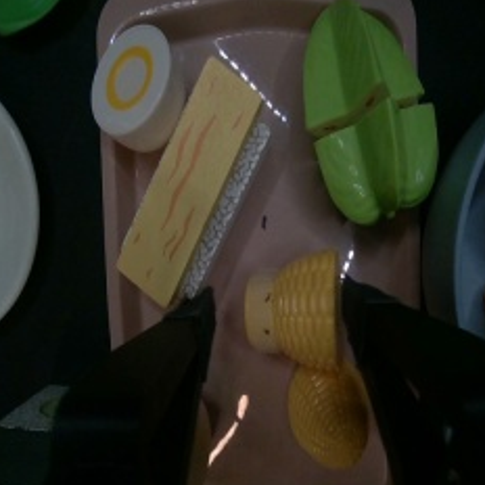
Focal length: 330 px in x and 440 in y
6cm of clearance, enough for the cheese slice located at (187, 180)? Yep.
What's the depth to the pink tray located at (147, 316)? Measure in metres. 0.176
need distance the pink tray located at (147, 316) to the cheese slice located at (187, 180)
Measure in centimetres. 6.6
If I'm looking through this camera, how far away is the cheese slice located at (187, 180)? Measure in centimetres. 14.3
